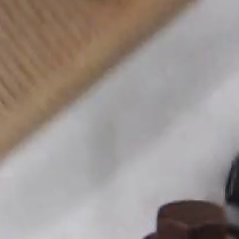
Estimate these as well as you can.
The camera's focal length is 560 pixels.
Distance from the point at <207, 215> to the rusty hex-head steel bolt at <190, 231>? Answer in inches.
About 0.2in
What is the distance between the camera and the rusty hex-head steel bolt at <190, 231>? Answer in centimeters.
About 10.1cm
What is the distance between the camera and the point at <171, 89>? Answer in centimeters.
About 23.2cm
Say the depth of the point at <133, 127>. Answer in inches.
About 9.1in
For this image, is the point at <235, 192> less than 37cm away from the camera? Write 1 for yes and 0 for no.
1
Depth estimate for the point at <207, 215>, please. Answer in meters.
About 0.104m
